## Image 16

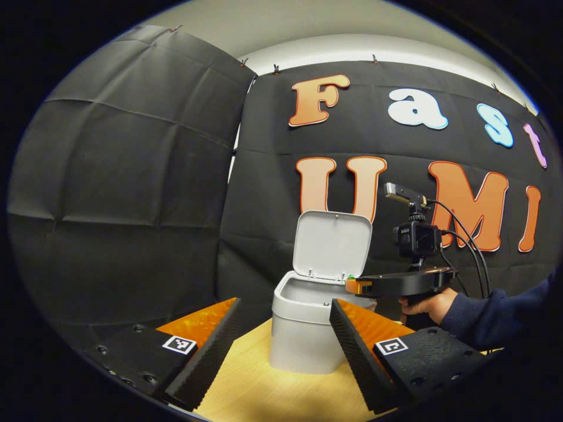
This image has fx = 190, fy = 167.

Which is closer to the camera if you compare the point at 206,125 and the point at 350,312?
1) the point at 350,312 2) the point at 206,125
1)
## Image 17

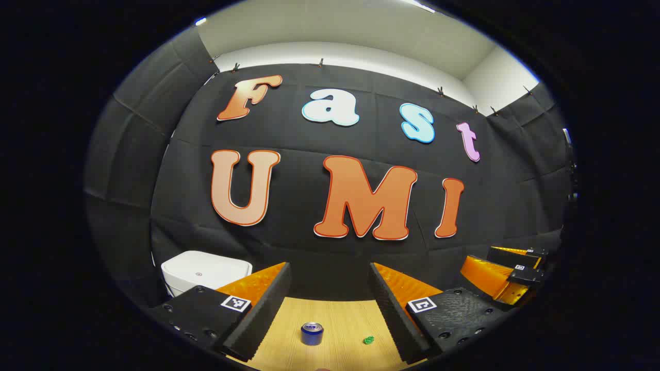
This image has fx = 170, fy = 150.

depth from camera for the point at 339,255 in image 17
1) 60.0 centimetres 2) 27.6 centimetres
1)
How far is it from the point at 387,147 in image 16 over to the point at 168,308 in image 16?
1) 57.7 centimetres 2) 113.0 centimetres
2)
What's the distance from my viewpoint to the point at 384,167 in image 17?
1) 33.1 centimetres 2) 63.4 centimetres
2)
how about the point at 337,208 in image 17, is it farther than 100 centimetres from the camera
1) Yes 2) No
2)
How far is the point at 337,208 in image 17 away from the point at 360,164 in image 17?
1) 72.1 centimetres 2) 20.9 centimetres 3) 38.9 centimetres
2)
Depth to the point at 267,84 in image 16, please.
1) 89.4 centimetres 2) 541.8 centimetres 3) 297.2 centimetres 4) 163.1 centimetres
1)
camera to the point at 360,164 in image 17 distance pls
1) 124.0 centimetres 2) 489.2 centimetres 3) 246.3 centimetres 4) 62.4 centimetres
4)
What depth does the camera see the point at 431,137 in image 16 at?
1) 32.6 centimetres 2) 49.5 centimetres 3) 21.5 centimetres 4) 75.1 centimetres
2)
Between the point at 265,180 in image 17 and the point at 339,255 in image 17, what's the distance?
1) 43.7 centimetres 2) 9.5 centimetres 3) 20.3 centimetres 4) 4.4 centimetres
1)
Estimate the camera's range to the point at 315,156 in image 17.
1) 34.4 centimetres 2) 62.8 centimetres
2)
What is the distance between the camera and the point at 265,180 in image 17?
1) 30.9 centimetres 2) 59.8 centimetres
2)
